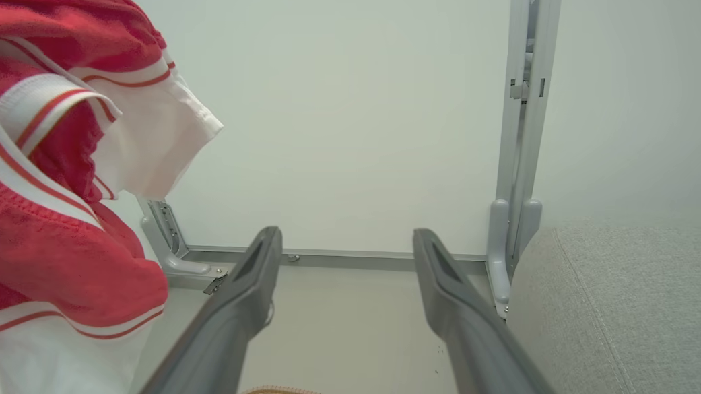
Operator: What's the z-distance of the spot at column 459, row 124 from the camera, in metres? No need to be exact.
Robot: It's roughly 0.73 metres from the lens.
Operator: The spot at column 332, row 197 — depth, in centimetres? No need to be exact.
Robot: Approximately 88 centimetres.
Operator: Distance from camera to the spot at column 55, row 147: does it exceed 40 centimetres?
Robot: no
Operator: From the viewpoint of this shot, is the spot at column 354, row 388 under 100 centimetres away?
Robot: yes
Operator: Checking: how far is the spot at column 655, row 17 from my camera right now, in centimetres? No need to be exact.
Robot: The spot at column 655, row 17 sits about 58 centimetres away.
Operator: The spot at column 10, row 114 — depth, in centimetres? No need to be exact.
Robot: Close to 15 centimetres.
